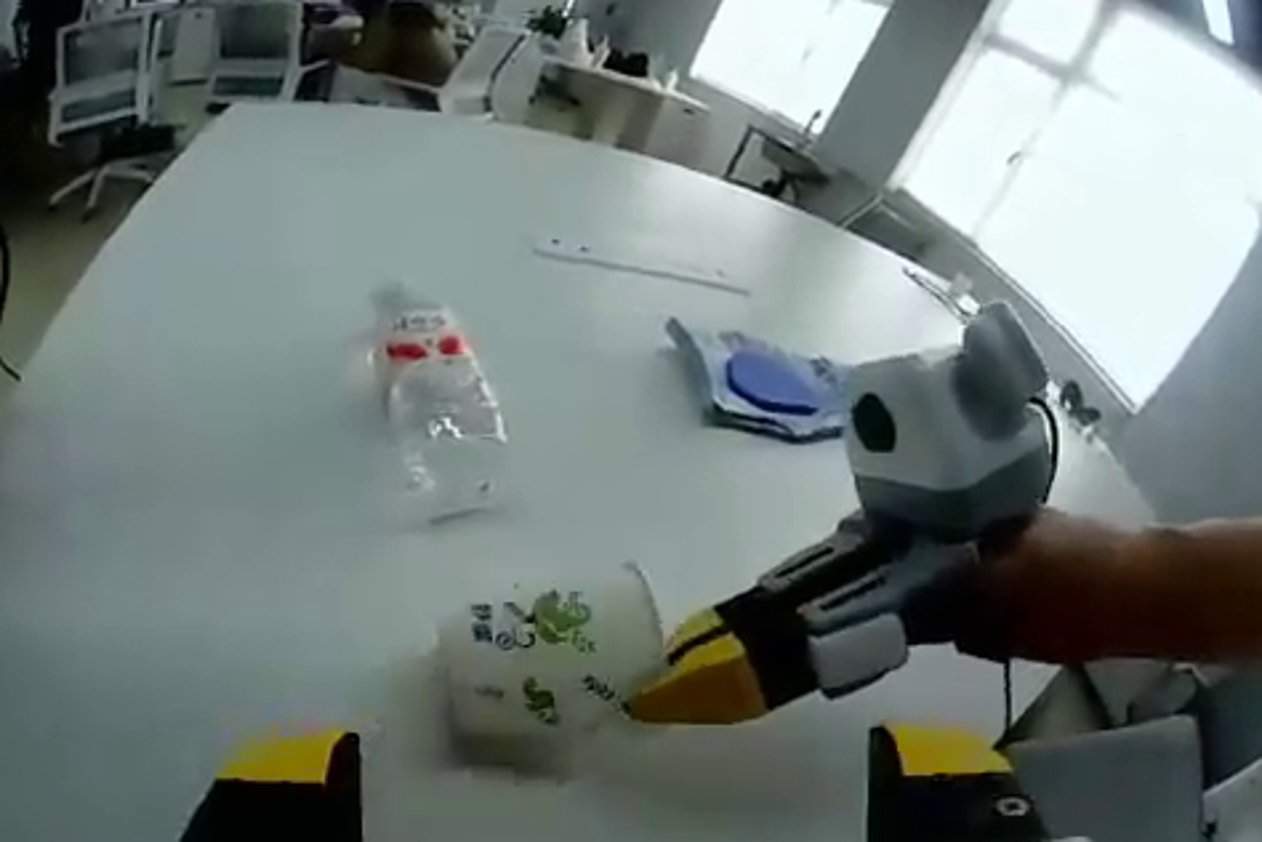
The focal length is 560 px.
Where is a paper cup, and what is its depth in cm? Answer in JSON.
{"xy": [541, 662], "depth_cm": 19.1}
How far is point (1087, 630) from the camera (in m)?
0.152
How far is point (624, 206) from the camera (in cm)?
74.6
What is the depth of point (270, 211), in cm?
43.0
